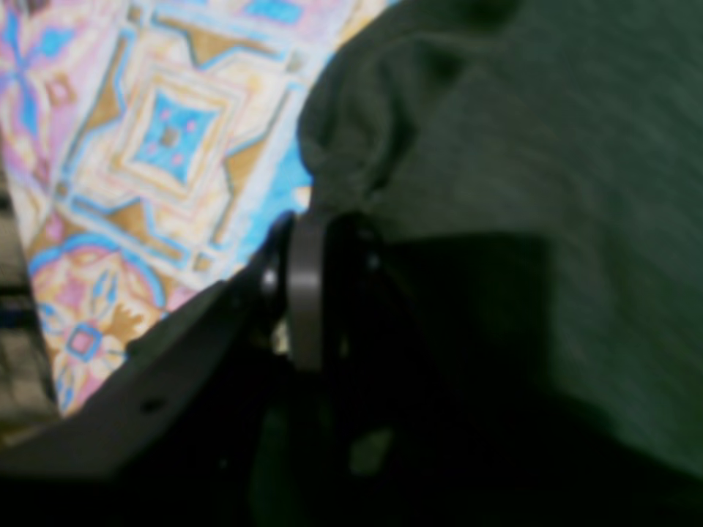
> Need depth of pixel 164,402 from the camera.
The camera is separated from pixel 164,402 by 2.1 inches.
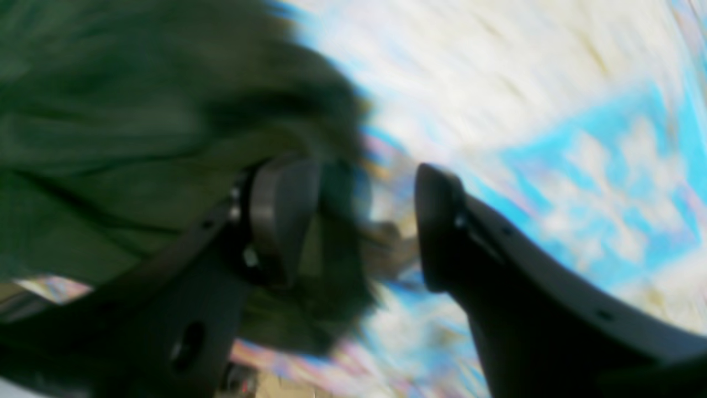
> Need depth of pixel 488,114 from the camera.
The camera is separated from pixel 488,114 by 5.0 inches.
